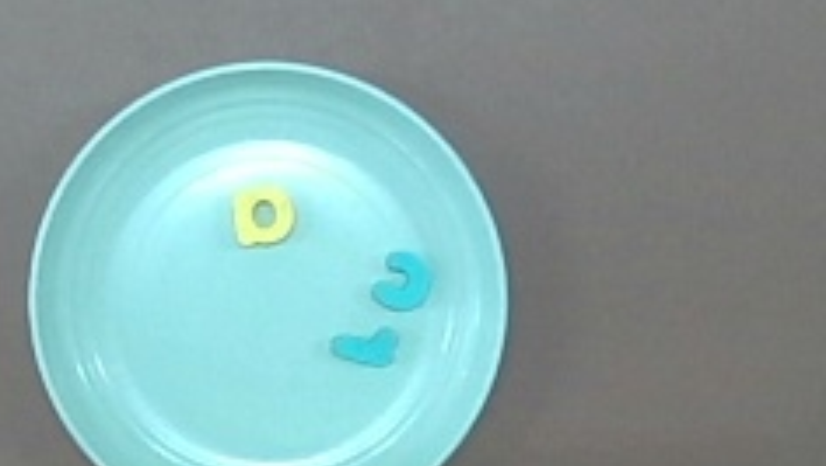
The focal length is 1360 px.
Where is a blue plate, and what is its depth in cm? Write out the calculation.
Position in the image: (267, 268)
Endpoints: (29, 301), (505, 301)
Span in the image = 505 - 29 = 476 px
True span: about 19.7 cm
Depth = focal length * true span / span in the image = 1360 * 19.7 / 476 = 56.3 cm
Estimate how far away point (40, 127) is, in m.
0.575
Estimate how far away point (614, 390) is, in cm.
59.6
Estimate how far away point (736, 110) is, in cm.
58.0
